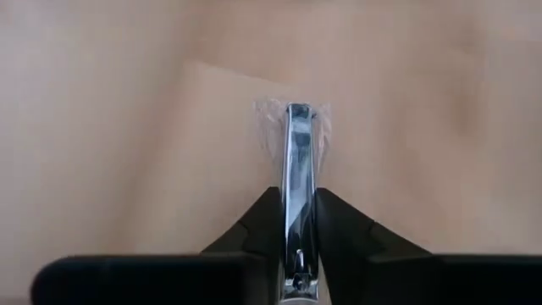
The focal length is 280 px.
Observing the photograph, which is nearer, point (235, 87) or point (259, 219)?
point (259, 219)

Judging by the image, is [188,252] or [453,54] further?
[453,54]

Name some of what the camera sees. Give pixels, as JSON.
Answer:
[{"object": "clear packet", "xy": [273, 126]}]

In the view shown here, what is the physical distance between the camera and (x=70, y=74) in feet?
0.40

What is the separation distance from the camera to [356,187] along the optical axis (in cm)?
12.4

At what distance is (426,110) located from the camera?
0.14 meters

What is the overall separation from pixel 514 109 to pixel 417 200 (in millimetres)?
78

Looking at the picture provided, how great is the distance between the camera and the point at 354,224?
7.3 centimetres

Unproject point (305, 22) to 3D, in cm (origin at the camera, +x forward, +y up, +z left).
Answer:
(14.2, 6.9, -1.7)

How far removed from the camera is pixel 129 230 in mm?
110

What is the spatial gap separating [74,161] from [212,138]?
0.190 ft

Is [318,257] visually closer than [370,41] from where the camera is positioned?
Yes

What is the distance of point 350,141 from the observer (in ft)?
0.42

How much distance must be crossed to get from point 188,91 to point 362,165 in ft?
0.29

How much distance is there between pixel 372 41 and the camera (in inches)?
5.67

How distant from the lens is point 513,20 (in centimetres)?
15.7

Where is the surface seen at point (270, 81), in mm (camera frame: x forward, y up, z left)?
(132, 35, 1)

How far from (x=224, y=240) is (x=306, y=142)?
2.24 inches
